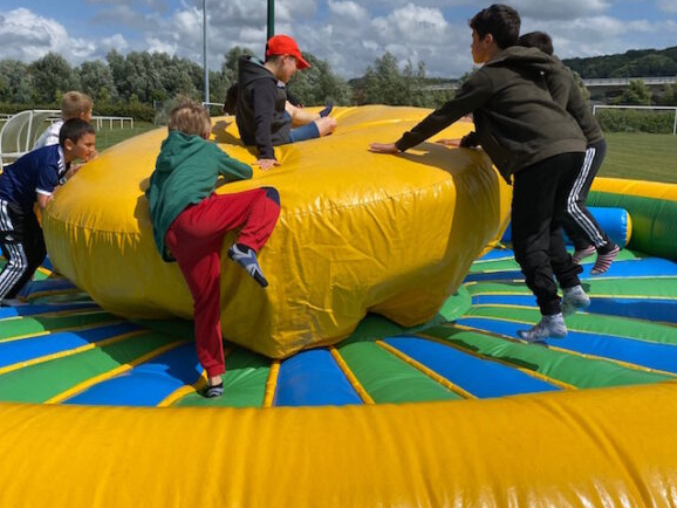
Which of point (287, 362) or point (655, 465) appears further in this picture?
point (287, 362)

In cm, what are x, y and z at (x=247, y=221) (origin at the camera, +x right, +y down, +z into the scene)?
(-33, -12, 230)

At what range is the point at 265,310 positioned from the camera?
251 cm

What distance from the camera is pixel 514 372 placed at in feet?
8.09

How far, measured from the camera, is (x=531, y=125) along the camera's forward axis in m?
2.64

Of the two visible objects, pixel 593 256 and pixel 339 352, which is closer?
pixel 339 352

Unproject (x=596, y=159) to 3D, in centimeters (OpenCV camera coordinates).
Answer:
(167, -61, 416)

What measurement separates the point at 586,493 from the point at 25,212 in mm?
3310

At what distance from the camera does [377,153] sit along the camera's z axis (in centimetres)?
284

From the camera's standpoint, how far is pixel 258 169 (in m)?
2.91

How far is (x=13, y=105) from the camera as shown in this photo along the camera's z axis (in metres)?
35.6

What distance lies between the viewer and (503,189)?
10.8 ft

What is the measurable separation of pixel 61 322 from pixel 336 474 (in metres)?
2.40

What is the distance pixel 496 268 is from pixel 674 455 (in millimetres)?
3251

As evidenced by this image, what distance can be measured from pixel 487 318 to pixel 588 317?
1.61ft

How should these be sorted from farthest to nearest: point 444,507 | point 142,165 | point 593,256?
1. point 593,256
2. point 142,165
3. point 444,507

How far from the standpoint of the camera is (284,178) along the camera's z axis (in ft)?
8.44

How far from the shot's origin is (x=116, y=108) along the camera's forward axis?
121ft

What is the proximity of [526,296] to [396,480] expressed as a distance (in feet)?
9.16

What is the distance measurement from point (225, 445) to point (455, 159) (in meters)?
1.96

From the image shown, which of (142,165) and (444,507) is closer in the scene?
(444,507)

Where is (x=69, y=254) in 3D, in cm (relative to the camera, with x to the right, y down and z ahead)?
(-123, 0, 288)

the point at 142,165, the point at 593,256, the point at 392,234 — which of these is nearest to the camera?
the point at 392,234
